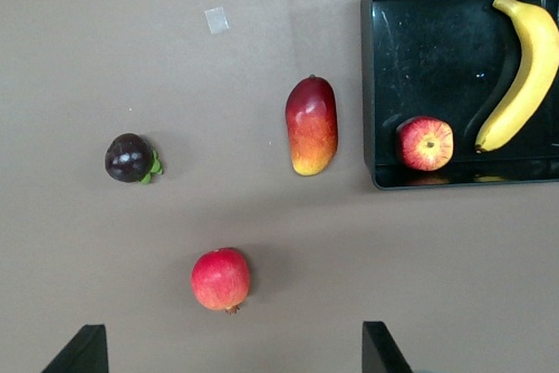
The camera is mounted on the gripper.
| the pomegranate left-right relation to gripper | Left |
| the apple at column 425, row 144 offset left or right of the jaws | 20 cm to the right |
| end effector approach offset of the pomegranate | 37 cm |
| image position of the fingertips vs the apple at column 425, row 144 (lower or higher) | Lower |
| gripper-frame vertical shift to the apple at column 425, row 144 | 6 cm up |
